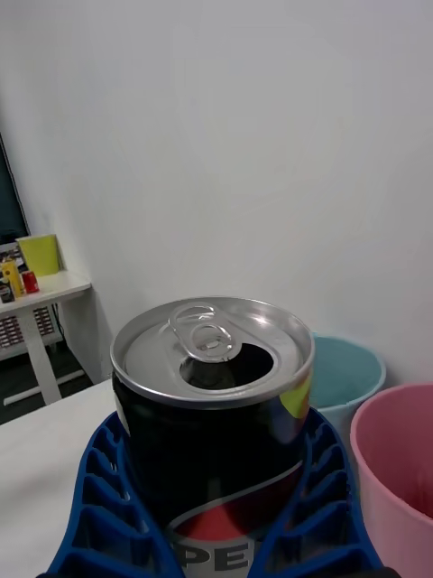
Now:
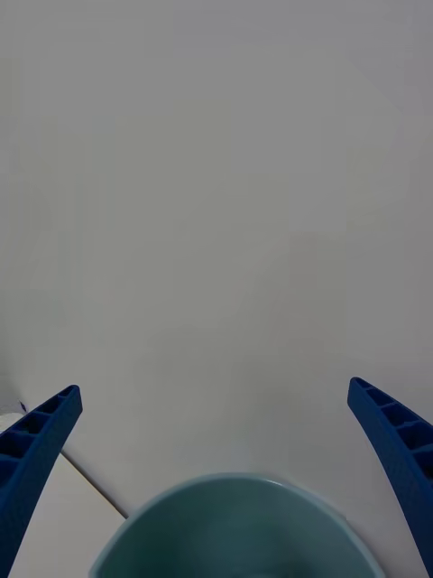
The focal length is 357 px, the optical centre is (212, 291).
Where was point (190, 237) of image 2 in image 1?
[282, 207]
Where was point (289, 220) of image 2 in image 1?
[328, 190]
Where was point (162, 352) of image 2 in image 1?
[269, 279]
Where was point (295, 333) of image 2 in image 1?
[336, 247]
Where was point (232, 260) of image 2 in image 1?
[303, 215]
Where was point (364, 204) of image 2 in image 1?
[358, 177]
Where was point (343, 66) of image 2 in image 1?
[343, 120]
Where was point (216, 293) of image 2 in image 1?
[296, 235]
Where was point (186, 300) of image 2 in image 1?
[281, 243]
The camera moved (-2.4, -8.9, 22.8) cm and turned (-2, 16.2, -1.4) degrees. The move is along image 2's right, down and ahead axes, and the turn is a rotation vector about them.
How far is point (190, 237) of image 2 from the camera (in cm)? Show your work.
Match in image 1: (282, 207)
Lens distortion: small
Corrected for the turn = (282, 207) rotated by (2, -16.2, 1.4) degrees = (182, 196)
Parallax in y = 196 - 237 = -41 px
Pixels from centre = 196 - 291 = -95 px
Depth = (focal length * move down - pixels from centre * move ahead) / parallax = (357 * (-8.9) - (-95) * 22.8) / (-41) = (-3177.3 - (-2166)) / (-41) = -1011.3 / (-41) = 24.7 cm
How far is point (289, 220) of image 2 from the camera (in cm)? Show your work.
Match in image 1: (328, 190)
Lens distortion: small
Corrected for the turn = (328, 190) rotated by (2, -16.2, 1.4) degrees = (226, 183)
Parallax in x = 226 - 289 = -63 px
Pixels from centre = 226 - 212 = 14 px
Depth = (focal length * move right - pixels from centre * move ahead) / parallax = (357 * (-2.4) - 14 * 22.8) / (-63) = (-856.8 - 319.2) / (-63) = -1176 / (-63) = 18.7 cm
